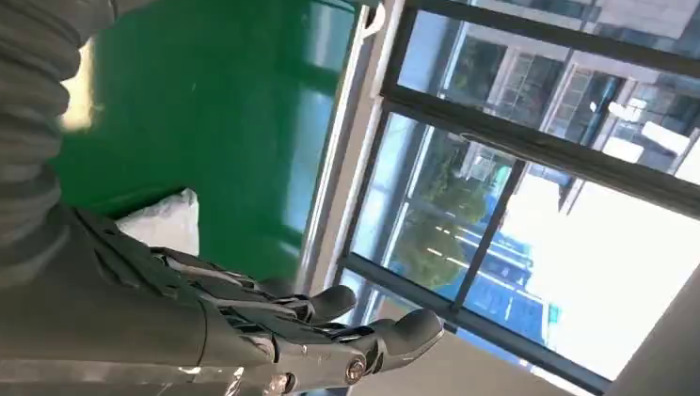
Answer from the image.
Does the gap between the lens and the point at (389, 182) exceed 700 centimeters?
No
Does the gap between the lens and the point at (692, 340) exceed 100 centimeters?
Yes
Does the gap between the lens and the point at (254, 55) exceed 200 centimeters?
No
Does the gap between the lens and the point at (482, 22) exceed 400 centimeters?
No
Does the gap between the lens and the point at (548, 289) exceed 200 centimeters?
Yes
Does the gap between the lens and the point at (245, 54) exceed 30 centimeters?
Yes
